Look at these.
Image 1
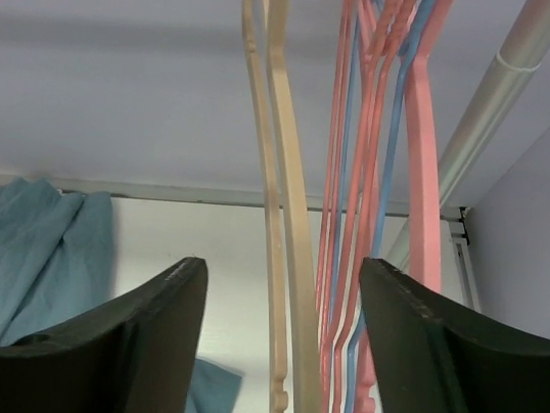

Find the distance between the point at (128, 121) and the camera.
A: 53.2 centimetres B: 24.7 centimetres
A: 53.2 centimetres
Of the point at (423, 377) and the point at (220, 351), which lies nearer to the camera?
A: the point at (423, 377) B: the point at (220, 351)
A: the point at (423, 377)
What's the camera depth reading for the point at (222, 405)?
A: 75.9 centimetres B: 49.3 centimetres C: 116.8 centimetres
B: 49.3 centimetres
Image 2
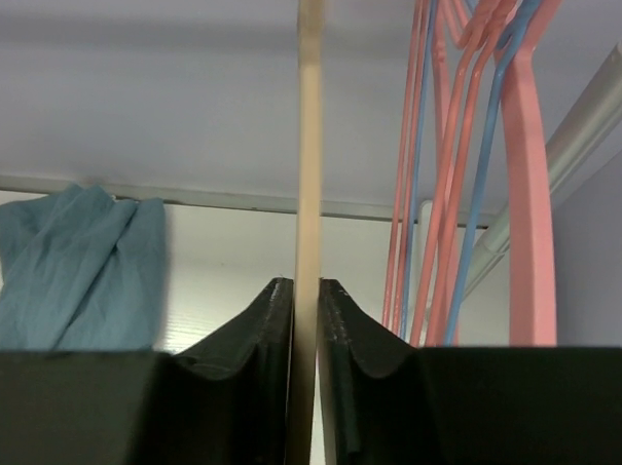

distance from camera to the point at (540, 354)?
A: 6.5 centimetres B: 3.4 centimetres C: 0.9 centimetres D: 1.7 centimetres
B: 3.4 centimetres
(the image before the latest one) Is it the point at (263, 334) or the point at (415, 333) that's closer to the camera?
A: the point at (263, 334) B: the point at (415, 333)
B: the point at (415, 333)
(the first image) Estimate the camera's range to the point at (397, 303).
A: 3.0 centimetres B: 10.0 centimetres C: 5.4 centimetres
B: 10.0 centimetres
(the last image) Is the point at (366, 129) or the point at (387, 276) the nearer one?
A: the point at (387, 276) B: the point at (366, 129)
B: the point at (366, 129)
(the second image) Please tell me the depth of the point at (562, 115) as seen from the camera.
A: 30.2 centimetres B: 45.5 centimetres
B: 45.5 centimetres
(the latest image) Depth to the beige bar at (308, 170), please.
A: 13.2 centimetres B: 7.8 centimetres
A: 13.2 centimetres
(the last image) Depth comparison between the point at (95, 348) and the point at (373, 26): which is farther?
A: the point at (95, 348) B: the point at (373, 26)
A: the point at (95, 348)
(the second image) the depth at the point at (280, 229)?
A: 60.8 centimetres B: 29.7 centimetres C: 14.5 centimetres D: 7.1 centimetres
A: 60.8 centimetres
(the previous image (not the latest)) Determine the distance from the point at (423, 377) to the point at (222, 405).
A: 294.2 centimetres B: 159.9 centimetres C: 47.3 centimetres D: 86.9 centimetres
C: 47.3 centimetres
